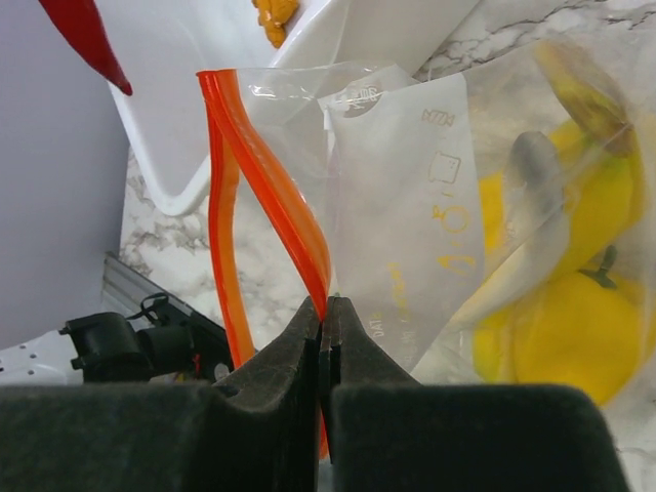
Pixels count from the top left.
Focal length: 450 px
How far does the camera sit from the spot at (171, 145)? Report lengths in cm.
40.1 cm
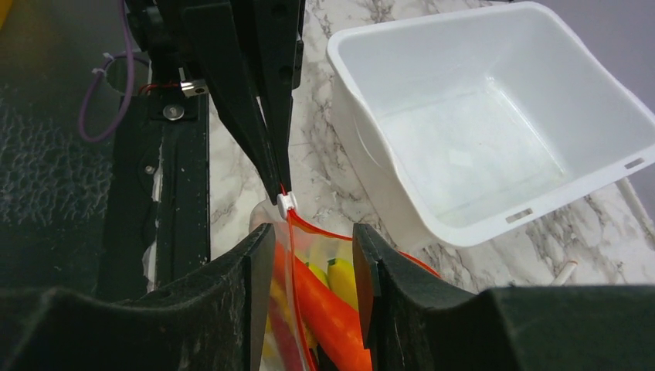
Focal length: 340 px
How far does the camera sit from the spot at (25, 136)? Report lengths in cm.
45.3 cm
